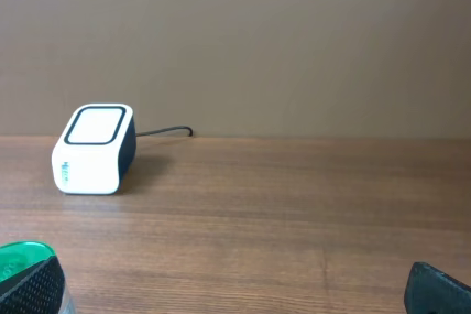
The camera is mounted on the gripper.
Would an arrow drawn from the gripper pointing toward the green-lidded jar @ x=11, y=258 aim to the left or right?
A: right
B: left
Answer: B
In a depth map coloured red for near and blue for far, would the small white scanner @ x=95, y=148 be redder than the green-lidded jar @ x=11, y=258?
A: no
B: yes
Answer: A
